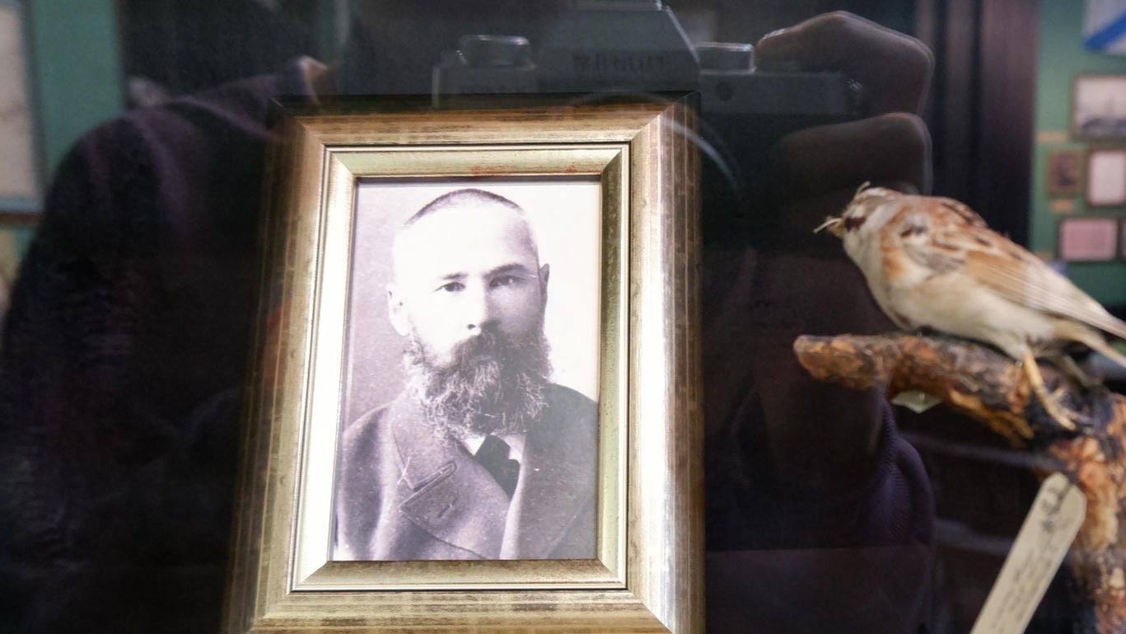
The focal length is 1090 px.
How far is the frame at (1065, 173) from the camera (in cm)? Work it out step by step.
Edges: (1067, 147), (1067, 199)
Physical span ≈ 22.1 cm
Span in pixels = 199 - 147 = 52 px
Depth = focal length × physical span / span in pixels = 1090 × 22.1 / 52 = 463.2 cm
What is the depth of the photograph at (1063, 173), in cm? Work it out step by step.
Edges: (1065, 148), (1065, 199)
Physical span ≈ 21.9 cm
Span in pixels = 199 - 148 = 51 px
Depth = focal length × physical span / span in pixels = 1090 × 21.9 / 51 = 468.1 cm
